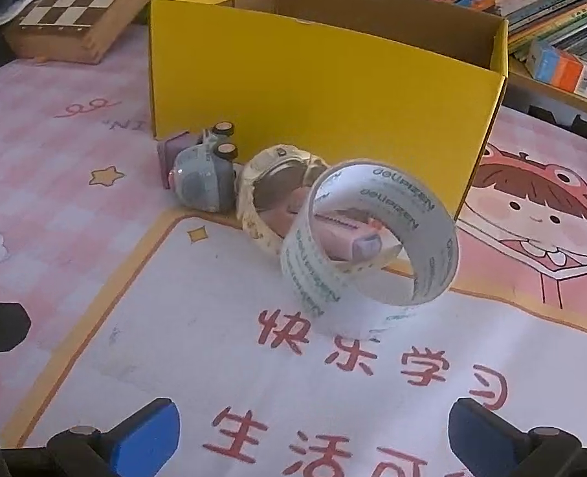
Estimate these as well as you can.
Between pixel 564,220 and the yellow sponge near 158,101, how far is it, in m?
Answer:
I can't spot any yellow sponge.
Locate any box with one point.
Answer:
327,78
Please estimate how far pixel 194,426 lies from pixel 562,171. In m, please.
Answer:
0.408 m
